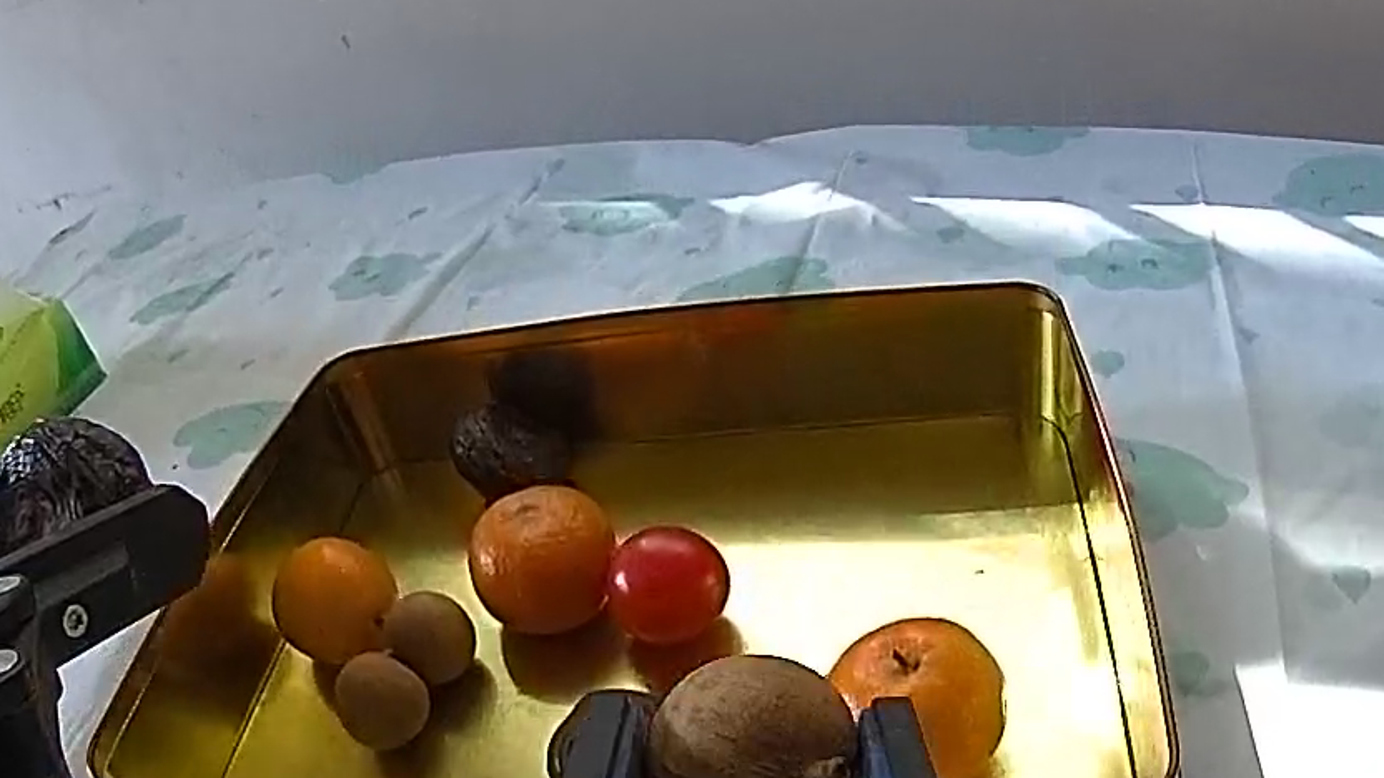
1. For a time-of-flight sensor at the lens, would the small brown round fruit at <747, 735> or the orange at <544, 547> return its echo earlier? Pick the small brown round fruit at <747, 735> or the orange at <544, 547>.
1: the small brown round fruit 2: the orange
1: the small brown round fruit
2. Sorting objects by depth in ascending order, with depth measured from the camera, which comes last, the orange at <544, 547> or the small brown round fruit at <747, 735>?
1: the orange 2: the small brown round fruit
1: the orange
